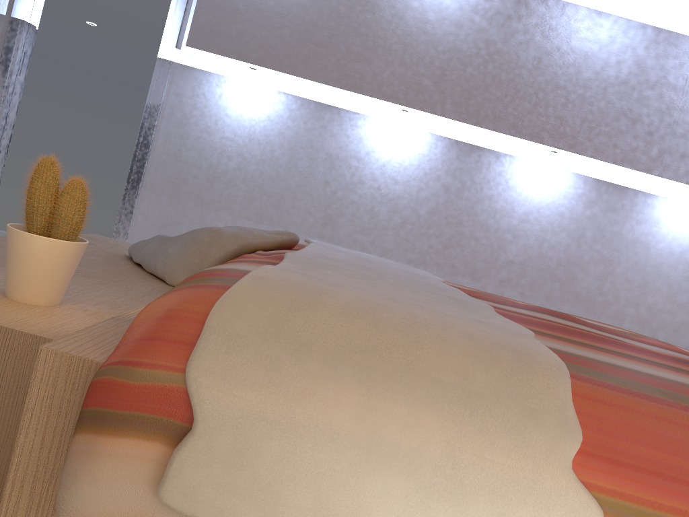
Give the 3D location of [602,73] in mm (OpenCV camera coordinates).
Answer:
(1515, -1084, 3503)

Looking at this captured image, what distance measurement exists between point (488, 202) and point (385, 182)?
26.2 inches

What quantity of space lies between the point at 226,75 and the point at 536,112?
1897 mm

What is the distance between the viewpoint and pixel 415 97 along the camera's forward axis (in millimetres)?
3506

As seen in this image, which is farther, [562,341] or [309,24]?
[309,24]

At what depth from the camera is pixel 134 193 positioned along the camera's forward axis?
3743mm

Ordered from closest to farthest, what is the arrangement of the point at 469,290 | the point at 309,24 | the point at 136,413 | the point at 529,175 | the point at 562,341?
the point at 136,413 → the point at 562,341 → the point at 469,290 → the point at 309,24 → the point at 529,175

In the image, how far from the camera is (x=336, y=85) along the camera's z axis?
3501mm

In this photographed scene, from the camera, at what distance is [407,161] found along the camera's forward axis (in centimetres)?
375

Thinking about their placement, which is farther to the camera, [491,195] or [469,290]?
[491,195]

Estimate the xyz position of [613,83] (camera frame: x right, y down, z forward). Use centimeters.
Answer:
(158, -103, 351)

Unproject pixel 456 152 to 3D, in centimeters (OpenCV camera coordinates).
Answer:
(70, -66, 374)

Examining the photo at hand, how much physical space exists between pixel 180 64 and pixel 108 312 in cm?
288

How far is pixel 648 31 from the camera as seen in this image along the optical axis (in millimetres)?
3491

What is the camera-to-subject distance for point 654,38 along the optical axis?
349 centimetres

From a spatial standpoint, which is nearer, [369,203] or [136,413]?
[136,413]

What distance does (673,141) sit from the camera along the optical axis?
3.52 metres

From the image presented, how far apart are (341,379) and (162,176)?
3.31 metres

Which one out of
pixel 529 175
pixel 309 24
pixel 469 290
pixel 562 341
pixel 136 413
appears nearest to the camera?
pixel 136 413

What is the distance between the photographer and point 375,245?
12.4 feet

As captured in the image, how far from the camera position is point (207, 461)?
662mm

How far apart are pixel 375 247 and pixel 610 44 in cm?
182

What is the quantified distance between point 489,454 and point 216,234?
1.26m
